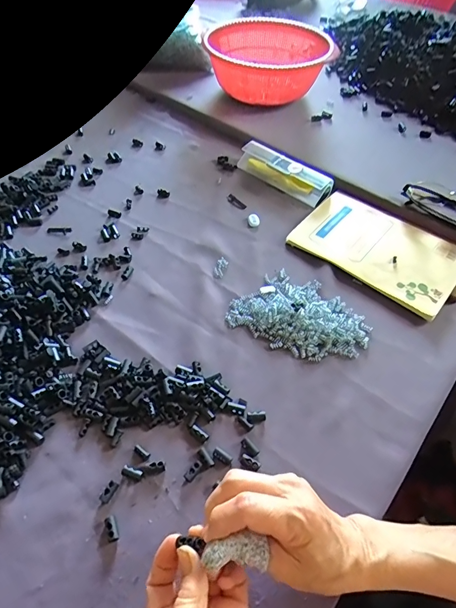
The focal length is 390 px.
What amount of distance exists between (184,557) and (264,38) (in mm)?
930

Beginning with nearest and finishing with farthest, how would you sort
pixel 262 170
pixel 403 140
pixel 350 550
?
pixel 350 550
pixel 262 170
pixel 403 140

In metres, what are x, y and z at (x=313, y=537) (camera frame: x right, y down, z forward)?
(0.054, 0.147, 0.243)

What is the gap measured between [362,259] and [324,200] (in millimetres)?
141

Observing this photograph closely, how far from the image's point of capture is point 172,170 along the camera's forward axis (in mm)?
639

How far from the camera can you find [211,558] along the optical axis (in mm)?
241

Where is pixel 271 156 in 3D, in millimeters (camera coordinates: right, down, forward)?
(69, -237, 620)

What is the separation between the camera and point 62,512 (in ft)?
1.074

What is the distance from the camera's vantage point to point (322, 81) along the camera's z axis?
0.811m

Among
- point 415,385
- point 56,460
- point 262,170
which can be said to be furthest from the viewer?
point 262,170

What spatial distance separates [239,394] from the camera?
15.53 inches

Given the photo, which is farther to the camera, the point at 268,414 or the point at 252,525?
the point at 268,414

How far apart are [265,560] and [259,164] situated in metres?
0.542

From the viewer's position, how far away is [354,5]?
1129mm

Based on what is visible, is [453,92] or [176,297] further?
[453,92]

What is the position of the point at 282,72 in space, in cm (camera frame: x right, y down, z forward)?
(9.5, -40.5, 67.9)

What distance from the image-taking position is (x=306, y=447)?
1.201ft

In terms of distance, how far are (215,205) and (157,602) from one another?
481mm

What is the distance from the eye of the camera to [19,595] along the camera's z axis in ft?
0.961

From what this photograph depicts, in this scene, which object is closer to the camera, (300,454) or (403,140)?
(300,454)

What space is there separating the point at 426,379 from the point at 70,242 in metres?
0.473

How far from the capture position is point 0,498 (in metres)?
0.331

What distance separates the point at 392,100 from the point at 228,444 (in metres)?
0.745
